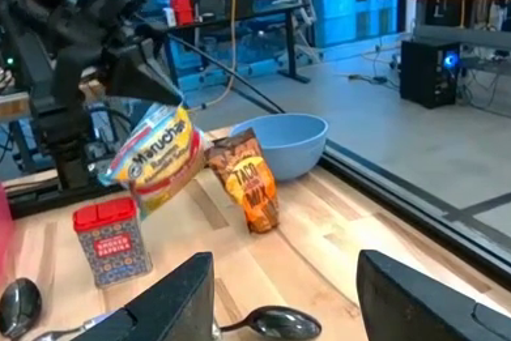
The orange snack packet at column 234, row 154 — how far ahead of the fingertips along the approach axis?
(A) 402 mm (B) 195 mm
-> (A) 402 mm
how far forward along the tool axis is the small red spice tin at column 106, row 222 relative to the finger tips
(A) 563 mm (B) 312 mm
-> (B) 312 mm
Sideways, where's the small red spice tin at column 106, row 222 compared to the fingertips?
(A) 165 mm right (B) 165 mm left
-> (B) 165 mm left
distance left right from fingers to the black spoon at column 18, row 307?
(A) 247 mm left (B) 247 mm right
-> (A) 247 mm left
The black spoon at column 18, row 307 — how far ahead of the fingertips along the approach axis?
(A) 263 mm (B) 171 mm
-> (A) 263 mm
Identify whether the orange snack packet at column 234, row 154 is left or right of the gripper in the image.
(A) right (B) left
-> (B) left
